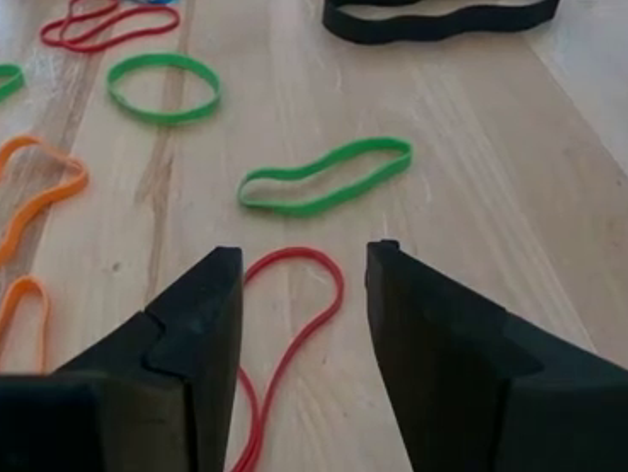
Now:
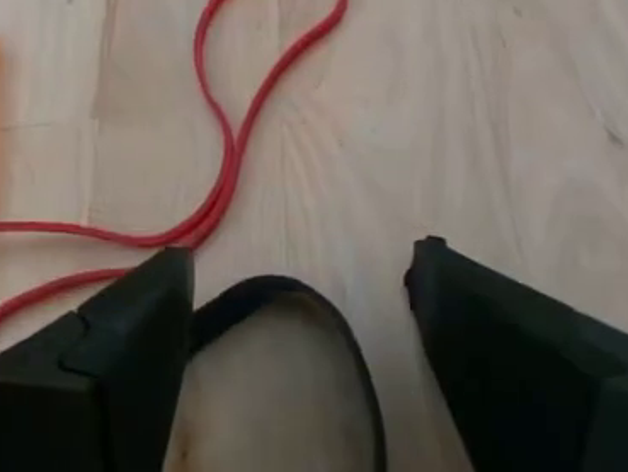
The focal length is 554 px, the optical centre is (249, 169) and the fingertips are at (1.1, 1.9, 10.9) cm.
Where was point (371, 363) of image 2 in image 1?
out of view
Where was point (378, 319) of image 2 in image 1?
out of view
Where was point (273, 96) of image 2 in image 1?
[289, 369]
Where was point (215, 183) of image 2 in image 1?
[243, 445]
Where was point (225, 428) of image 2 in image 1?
out of view
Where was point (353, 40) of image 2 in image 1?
[348, 327]
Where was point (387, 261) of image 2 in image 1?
out of view
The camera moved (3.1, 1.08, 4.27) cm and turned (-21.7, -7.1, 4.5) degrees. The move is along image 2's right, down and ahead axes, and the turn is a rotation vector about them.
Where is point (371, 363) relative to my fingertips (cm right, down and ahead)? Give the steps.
Match in image 1: out of view, so can't triangulate
Depth by eye ≈ 11.1 cm
Right of the camera = (x - centre x) × depth / focal length = (371 - 249) × 11.1 / 554 = 2.4 cm
Down from the camera = (y - centre y) × depth / focal length = (363 - 169) × 11.1 / 554 = 3.9 cm
From the fingertips = (right, down, depth) - fingertips = (2.4, 3.9, 11.1) - (1.1, 1.9, 10.9) = (1.3, 2.0, 0.2) cm
Between the fingers? no
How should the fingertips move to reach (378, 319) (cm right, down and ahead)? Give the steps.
Match in image 1: out of view, so can't triangulate
Depth by eye ≈ 11.4 cm
Right of the camera = (x - centre x) × depth / focal length = (378 - 249) × 11.4 / 554 = 2.7 cm
Down from the camera = (y - centre y) × depth / focal length = (319 - 169) × 11.4 / 554 = 3.1 cm
From the fingertips = (right, down, depth) - fingertips = (2.7, 3.1, 11.4) - (1.1, 1.9, 10.9) = (1.6, 1.2, 0.5) cm
Between the fingers? maybe
